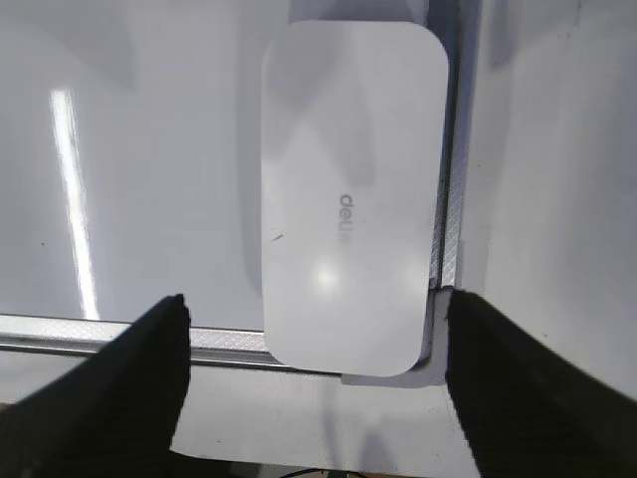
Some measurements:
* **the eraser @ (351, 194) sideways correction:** Right 14 millimeters
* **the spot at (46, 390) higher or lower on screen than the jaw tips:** Lower
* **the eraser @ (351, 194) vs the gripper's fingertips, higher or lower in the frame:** Higher
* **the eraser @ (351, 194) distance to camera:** 170 millimeters
